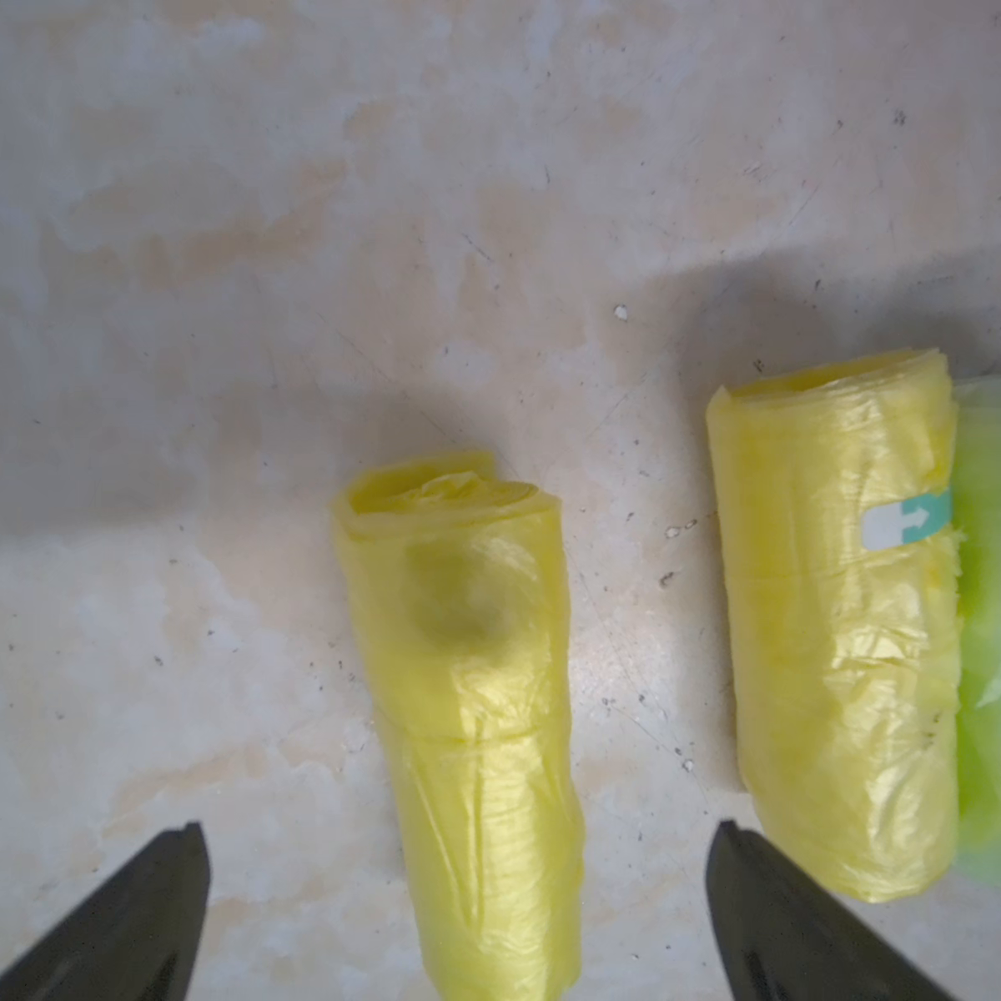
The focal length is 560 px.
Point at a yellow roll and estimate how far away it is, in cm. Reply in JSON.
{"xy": [447, 540], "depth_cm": 12.2}
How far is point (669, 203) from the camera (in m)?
0.15
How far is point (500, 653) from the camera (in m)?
0.13
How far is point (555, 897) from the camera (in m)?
0.15
